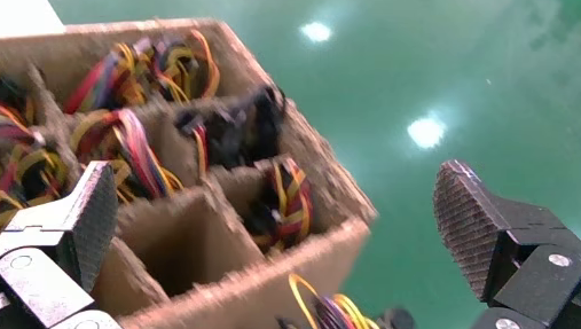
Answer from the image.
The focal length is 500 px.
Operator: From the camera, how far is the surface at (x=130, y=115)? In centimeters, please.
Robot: 36.3cm
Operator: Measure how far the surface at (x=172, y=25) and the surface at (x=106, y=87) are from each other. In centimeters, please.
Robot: 10.3cm
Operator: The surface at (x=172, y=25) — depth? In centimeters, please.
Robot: 46.5cm
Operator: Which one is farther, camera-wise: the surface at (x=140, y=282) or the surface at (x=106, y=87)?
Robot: the surface at (x=106, y=87)
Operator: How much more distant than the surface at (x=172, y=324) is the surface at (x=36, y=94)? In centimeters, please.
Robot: 8.9cm
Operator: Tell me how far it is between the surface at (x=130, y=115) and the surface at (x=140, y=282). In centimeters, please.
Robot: 12.2cm
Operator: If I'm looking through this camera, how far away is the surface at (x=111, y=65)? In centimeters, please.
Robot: 40.2cm
